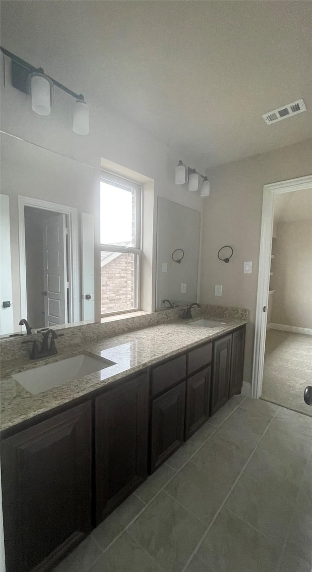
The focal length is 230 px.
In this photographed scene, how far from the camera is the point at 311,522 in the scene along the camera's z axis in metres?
1.24

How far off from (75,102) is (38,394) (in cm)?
165

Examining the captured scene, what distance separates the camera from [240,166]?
245 centimetres

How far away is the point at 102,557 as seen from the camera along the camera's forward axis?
107cm

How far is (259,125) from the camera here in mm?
1845

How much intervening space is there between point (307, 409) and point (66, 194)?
278 cm

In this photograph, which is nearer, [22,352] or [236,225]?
[22,352]

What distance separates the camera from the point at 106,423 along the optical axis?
112 cm

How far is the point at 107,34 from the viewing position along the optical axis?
116 cm

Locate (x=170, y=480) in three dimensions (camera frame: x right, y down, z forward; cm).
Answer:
(9, 123, 147)

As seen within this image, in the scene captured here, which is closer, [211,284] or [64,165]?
[64,165]

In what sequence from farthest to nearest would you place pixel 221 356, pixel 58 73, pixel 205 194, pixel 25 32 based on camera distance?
pixel 205 194
pixel 221 356
pixel 58 73
pixel 25 32

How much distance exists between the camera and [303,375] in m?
2.91

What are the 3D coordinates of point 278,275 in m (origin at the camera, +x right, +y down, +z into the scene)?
(2.67, -0.24, 5.05)

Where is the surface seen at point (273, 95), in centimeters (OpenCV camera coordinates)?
(77, -125, 153)

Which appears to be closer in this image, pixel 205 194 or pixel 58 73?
pixel 58 73

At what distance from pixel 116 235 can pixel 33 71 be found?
3.56ft

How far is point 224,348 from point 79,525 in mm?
1498

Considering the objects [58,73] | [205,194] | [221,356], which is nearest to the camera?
[58,73]

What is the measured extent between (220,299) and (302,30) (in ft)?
6.83

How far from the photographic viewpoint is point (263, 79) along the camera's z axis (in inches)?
55.0

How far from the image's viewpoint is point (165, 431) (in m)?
1.51

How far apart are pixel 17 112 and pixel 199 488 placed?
7.90ft
